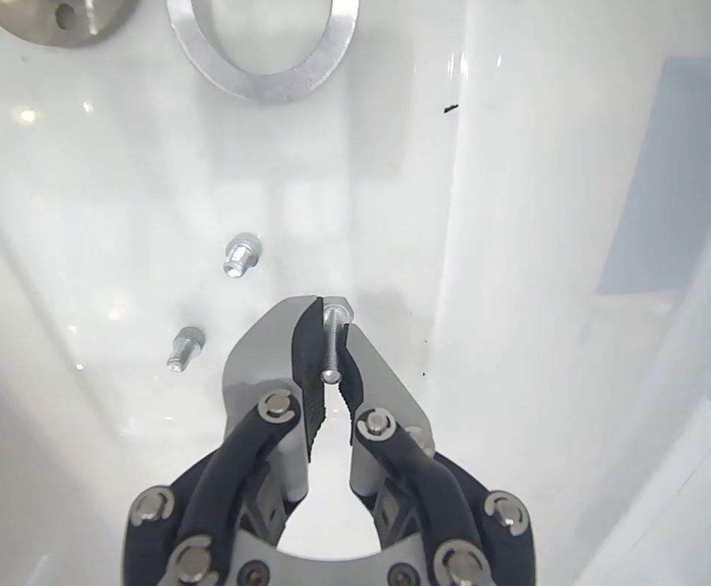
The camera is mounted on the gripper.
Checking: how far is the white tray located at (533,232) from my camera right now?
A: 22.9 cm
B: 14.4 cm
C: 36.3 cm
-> B
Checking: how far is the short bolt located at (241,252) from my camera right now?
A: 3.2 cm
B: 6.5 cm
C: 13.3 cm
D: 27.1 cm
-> C
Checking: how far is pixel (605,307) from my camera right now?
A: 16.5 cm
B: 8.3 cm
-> A
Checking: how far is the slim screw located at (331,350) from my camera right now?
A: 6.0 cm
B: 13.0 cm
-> B
